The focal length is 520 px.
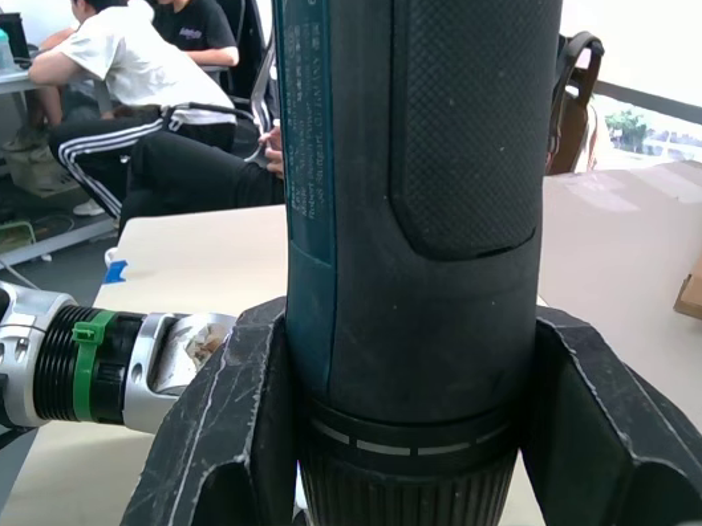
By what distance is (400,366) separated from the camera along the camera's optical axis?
67 millimetres

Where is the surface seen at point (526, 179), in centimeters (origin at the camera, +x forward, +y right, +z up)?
(6.4, 2.2, 1.0)

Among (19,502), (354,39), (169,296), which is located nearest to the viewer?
(354,39)

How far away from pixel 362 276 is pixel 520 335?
25 mm

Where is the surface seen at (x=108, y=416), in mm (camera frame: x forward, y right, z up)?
(250, -115, -73)

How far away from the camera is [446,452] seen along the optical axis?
0.237ft

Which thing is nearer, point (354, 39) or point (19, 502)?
point (354, 39)

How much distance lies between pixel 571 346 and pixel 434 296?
0.023 m

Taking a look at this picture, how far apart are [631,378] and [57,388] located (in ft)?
0.813

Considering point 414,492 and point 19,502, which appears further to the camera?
point 19,502

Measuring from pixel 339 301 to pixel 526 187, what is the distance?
0.028 m

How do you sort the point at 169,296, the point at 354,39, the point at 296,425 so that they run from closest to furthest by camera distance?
the point at 354,39 → the point at 296,425 → the point at 169,296

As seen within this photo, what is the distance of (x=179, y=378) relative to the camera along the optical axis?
24.7 cm

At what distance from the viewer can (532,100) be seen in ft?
0.201

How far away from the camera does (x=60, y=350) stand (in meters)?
0.242

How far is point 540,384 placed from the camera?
0.077m

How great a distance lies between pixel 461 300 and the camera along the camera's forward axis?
65 mm

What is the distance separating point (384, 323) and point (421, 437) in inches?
0.71

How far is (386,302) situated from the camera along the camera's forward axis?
0.212 feet

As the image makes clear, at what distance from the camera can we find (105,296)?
47.5cm

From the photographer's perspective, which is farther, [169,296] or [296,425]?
[169,296]

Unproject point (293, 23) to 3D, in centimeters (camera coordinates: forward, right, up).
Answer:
(6.2, -0.7, 2.9)
